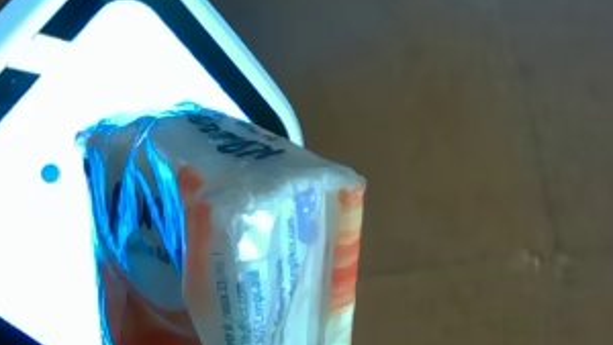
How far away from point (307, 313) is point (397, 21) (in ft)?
0.424

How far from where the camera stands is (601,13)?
0.179 meters

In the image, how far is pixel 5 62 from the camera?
0.128m

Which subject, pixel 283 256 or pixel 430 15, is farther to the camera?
pixel 430 15

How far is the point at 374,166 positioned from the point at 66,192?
0.414 feet

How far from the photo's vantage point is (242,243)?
8.5cm

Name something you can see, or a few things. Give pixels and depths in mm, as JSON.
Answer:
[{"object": "small orange packet", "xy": [238, 266], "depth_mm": 85}]

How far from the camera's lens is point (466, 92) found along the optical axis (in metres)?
0.208

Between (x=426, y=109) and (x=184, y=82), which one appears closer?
(x=184, y=82)

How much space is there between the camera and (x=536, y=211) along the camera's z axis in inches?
8.76

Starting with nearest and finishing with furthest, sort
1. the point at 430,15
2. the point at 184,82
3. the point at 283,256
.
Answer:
the point at 283,256
the point at 184,82
the point at 430,15

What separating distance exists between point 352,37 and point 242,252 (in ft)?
0.461

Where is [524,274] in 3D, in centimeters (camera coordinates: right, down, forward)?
(7.6, 3.6, 24.0)

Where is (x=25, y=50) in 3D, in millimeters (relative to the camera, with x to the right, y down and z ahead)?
(-57, -25, 131)

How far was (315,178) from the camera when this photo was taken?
9.4cm

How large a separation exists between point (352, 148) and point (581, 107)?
0.250 ft

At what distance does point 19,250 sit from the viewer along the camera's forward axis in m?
0.132

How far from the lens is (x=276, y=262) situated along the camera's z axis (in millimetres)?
89
